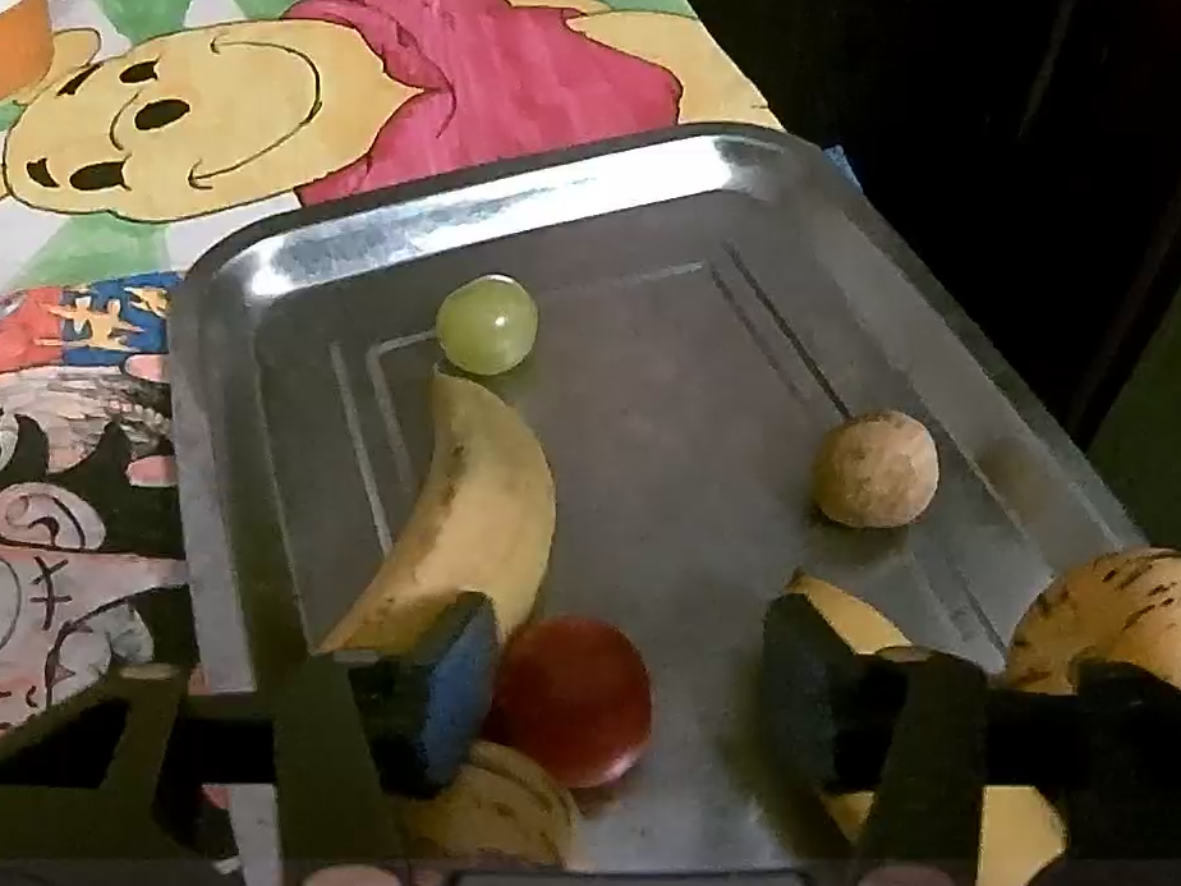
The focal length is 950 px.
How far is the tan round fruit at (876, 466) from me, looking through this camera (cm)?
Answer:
Around 20.3 centimetres
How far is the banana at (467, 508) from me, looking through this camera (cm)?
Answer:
Around 18.2 centimetres
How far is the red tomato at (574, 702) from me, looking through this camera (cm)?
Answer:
Around 16.3 centimetres
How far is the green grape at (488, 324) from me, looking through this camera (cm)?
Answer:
Around 23.5 centimetres
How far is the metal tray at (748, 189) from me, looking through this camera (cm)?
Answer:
Around 30.0 centimetres
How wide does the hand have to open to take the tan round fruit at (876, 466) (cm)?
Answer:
Around 2.9 centimetres
